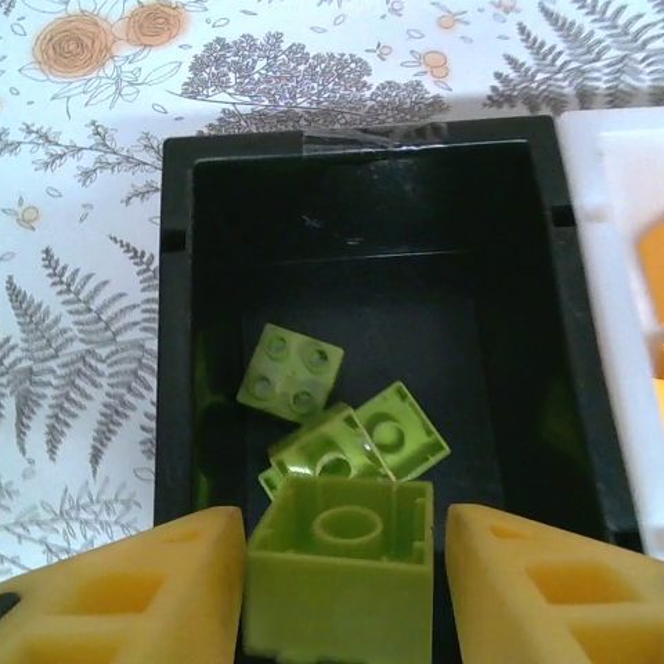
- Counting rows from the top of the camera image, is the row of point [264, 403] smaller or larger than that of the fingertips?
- The row number is smaller for point [264, 403].
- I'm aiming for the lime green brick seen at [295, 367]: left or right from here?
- Confirmed: left.
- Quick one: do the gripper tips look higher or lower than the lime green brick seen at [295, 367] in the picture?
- The gripper tips are lower in the picture.
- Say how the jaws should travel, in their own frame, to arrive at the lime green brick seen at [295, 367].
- It's 0.7 in left, 1.0 in down and 4.1 in forward in the gripper's frame.
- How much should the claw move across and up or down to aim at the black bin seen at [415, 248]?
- Shift 1.2 in right and 0.2 in up.
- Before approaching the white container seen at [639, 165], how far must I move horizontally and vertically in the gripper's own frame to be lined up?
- To center the white container seen at [639, 165] on the tool axis, the gripper moves 3.9 in right and 1.8 in up.
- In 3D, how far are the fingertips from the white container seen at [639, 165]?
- About 6.2 in straight-line.
